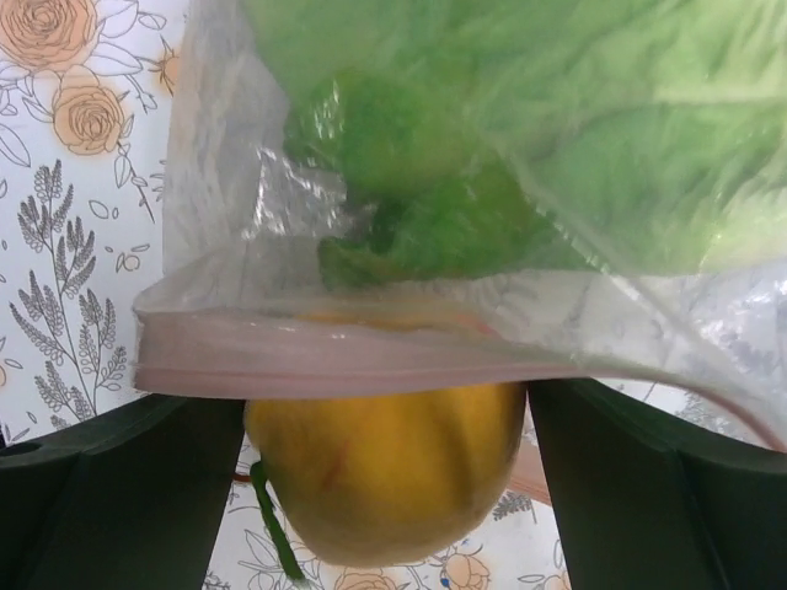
aim check on the bag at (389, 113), tolerance 50 mm
A) No
B) Yes
B)
Along the approach axis, how far is the bag ahead of the jaws?
A) 125 mm
B) 58 mm
C) 85 mm
D) 185 mm
C)
